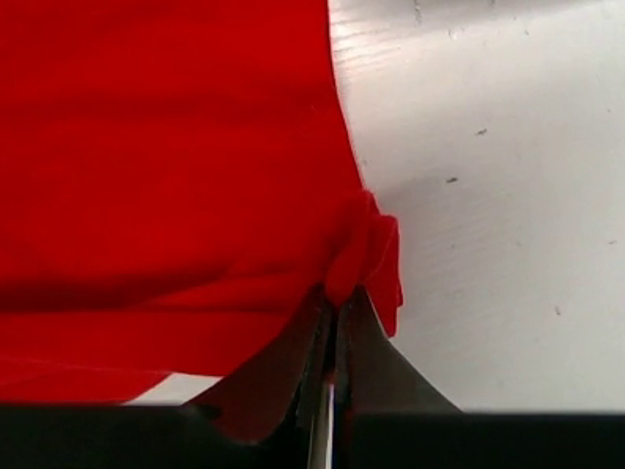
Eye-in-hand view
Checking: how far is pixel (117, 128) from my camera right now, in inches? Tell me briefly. Measured from the camera, pixel (117, 128) is 9.3 inches away.
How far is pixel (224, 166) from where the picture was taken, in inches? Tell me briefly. From where the picture was taken, pixel (224, 166) is about 9.4 inches away.
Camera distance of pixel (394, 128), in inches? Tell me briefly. Pixel (394, 128) lies at roughly 9.3 inches from the camera.
